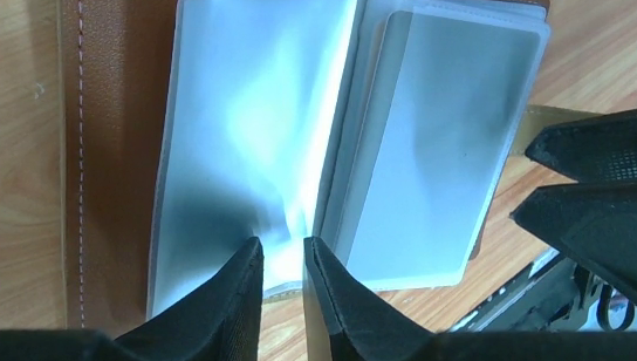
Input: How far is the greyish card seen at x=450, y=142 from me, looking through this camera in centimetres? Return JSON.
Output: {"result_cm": 16}
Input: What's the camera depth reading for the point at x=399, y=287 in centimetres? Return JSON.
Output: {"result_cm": 18}
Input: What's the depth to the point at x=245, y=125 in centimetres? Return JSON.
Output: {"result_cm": 12}
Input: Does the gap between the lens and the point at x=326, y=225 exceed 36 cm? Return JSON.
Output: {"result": false}
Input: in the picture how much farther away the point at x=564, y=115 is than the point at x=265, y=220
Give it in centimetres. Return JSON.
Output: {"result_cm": 6}
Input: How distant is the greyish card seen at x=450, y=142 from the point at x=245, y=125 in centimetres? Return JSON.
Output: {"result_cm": 7}
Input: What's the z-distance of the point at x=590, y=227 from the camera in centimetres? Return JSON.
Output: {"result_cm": 13}
